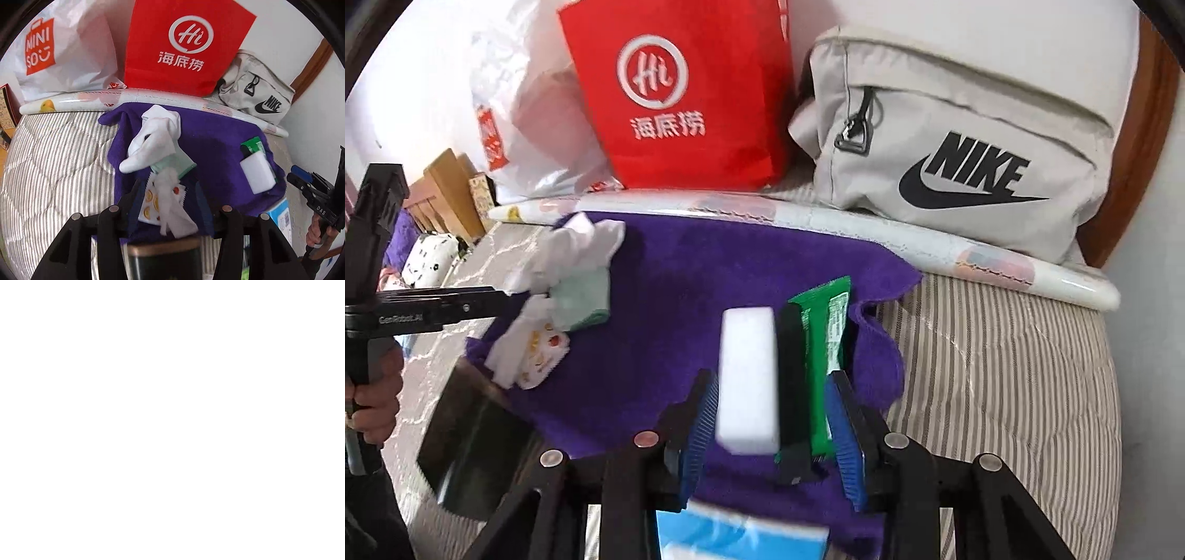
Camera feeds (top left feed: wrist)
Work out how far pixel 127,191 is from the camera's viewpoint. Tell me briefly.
The camera depth at pixel 127,191 is 15.2 centimeters.
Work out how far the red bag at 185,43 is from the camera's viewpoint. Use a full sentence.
The camera depth at the red bag at 185,43 is 19.1 centimeters.
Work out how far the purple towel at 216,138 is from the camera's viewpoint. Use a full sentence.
The camera depth at the purple towel at 216,138 is 27.3 centimeters.
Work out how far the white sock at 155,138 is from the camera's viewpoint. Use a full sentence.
The camera depth at the white sock at 155,138 is 15.4 centimeters.
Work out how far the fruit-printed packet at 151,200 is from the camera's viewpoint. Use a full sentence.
The camera depth at the fruit-printed packet at 151,200 is 15.3 centimeters.
